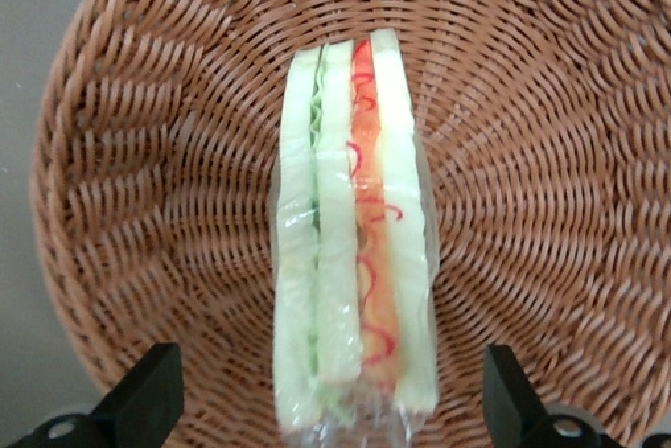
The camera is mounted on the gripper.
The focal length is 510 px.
Would the gripper still be short of the wicker basket located at (583, 64) after advancing 0.04 m in the direction it points?
Answer: Yes
sideways move needed to align with the wicker basket located at (583, 64)?
Answer: 0.110 m to the right
up/down in my cam frame to face the wicker basket located at (583, 64)
Answer: Up
In a straight line, how far is the sandwich located at (353, 263) from the fingertips?
Answer: 0.033 m
